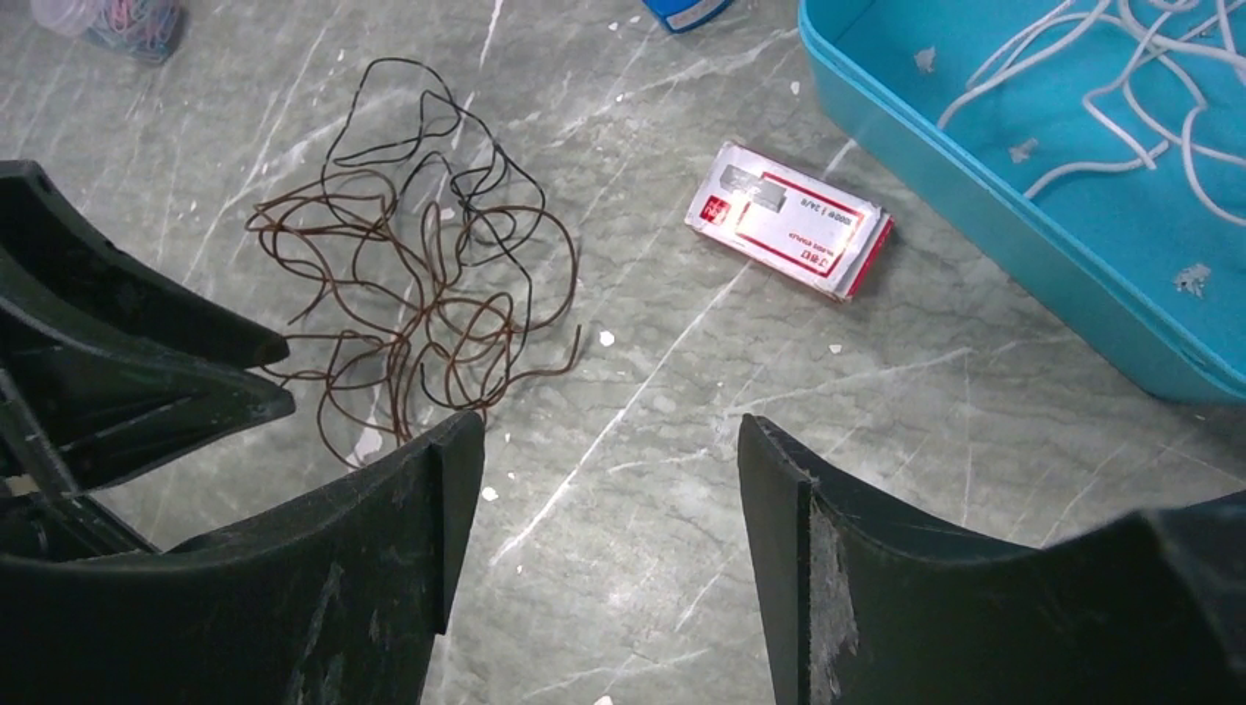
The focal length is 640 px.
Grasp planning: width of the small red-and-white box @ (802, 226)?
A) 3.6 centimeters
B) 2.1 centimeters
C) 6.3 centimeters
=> A
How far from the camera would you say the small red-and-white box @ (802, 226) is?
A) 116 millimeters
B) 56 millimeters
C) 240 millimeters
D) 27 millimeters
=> C
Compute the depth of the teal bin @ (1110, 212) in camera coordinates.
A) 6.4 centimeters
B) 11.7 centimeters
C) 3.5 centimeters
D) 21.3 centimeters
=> D
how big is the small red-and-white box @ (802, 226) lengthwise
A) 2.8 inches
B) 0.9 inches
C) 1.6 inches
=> A
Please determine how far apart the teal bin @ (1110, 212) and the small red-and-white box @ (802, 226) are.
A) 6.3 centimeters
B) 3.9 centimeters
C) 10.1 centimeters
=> C
